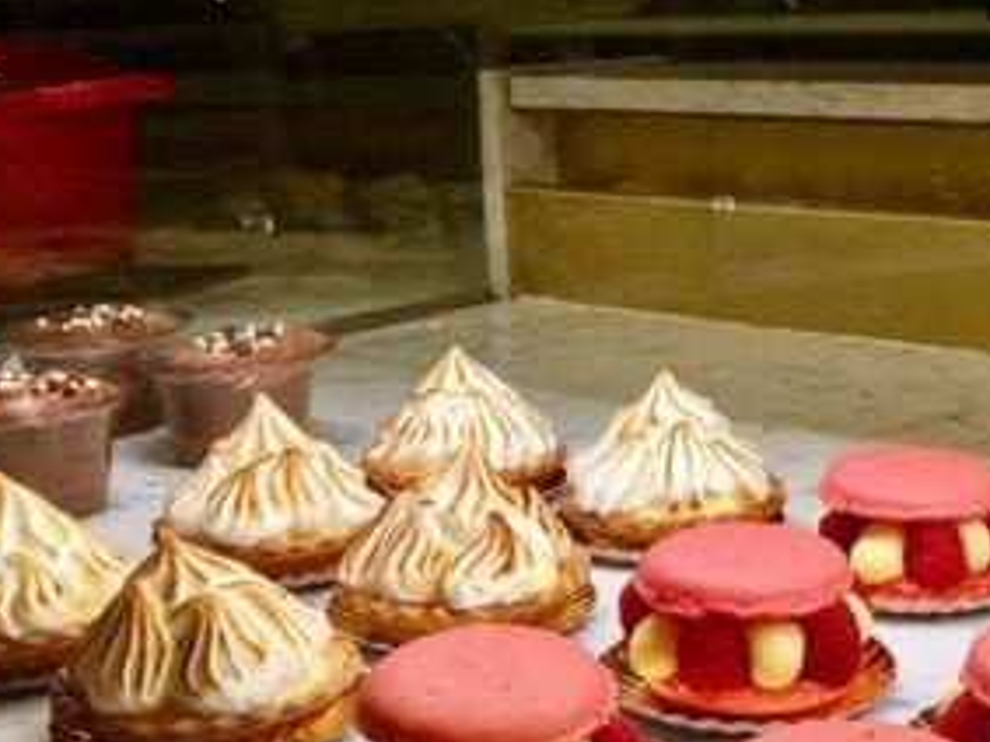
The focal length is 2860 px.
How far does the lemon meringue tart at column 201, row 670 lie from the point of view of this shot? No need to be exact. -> Somewhere near 78 centimetres.
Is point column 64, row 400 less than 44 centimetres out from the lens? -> nope
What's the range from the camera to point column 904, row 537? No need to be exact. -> About 88 centimetres.
